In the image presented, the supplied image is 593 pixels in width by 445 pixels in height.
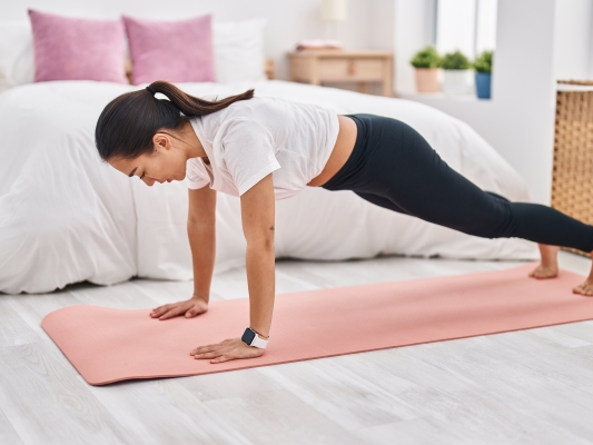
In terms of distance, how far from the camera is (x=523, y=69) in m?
3.87

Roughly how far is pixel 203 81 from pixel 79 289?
2.20 meters

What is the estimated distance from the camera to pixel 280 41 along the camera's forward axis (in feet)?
17.7

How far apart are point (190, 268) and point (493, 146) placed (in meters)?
1.97

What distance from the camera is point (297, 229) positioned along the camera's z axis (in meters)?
2.97

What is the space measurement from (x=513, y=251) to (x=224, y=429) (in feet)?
5.95

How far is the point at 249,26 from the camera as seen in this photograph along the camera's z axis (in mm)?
4984

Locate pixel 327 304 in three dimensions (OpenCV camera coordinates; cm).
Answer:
(9, 24, 246)

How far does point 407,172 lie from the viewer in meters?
2.12

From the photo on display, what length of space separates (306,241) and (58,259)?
2.88ft

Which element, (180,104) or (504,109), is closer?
(180,104)

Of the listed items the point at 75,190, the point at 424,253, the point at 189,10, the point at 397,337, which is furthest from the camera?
the point at 189,10

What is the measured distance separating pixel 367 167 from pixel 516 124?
208cm

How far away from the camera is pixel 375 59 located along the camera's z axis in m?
5.16

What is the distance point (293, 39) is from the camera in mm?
5421

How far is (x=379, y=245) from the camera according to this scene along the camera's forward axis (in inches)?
122

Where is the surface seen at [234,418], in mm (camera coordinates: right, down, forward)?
(-122, 384, 1639)

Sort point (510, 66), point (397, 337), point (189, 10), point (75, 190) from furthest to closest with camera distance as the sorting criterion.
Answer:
point (189, 10) > point (510, 66) > point (75, 190) > point (397, 337)

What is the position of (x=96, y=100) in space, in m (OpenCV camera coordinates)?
(-0.75, -0.46, 3.15)

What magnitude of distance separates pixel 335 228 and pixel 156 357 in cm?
119

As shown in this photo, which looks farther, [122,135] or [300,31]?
[300,31]

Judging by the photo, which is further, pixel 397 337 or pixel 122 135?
pixel 397 337

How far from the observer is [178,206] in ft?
9.06
